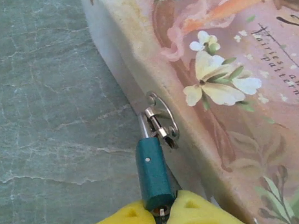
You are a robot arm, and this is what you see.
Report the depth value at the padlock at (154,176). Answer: 8.3 cm.
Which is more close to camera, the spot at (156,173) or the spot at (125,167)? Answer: The spot at (156,173).
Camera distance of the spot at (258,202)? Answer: 8.3 cm.
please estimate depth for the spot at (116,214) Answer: 7.9 cm.
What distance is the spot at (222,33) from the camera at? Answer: 11.1 cm.
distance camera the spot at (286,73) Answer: 10.4 cm.
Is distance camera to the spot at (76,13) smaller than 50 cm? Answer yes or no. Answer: Yes.
